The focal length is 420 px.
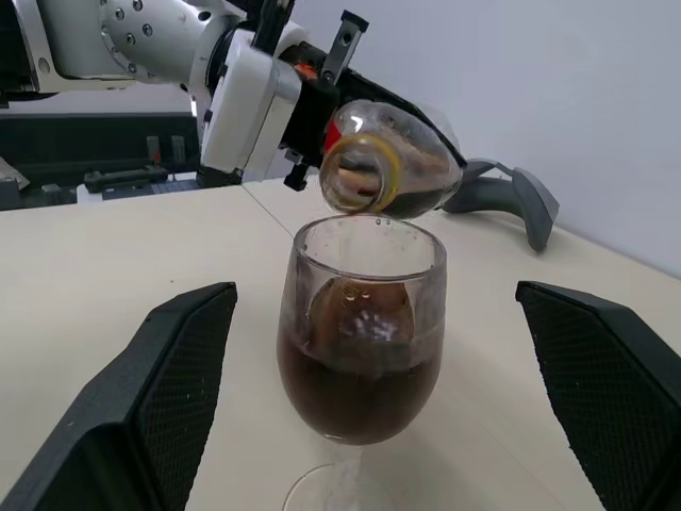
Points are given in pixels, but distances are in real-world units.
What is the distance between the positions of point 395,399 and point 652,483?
0.373 ft

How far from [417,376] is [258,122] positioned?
12.0cm

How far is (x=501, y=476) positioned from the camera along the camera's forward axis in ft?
0.900

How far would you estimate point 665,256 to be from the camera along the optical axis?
0.545 metres

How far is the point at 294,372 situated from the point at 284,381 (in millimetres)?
14

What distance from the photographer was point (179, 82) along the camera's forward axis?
0.230 m

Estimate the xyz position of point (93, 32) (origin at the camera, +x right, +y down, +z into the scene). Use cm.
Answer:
(-12.6, -11.7, 21.7)

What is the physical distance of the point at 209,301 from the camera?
0.084 m

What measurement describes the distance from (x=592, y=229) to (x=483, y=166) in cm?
18.5

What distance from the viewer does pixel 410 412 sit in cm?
18.0

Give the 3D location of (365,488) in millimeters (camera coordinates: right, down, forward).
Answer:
(20, 146, 261)

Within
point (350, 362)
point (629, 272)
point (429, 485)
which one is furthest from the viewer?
point (629, 272)

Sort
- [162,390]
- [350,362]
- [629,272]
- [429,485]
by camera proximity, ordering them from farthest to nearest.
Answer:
[629,272]
[429,485]
[350,362]
[162,390]

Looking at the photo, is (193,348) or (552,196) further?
(552,196)

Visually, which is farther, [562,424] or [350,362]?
[350,362]

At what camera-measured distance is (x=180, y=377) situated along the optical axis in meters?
0.068

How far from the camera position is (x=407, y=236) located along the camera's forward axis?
19.1cm

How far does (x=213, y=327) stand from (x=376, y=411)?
0.105 metres

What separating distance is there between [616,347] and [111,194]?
990mm

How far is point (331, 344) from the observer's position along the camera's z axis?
163mm

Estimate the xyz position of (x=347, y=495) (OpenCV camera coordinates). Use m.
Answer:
(0.009, 0.148, 0.256)

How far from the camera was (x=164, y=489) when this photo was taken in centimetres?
6.2

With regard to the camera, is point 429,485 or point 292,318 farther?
point 429,485
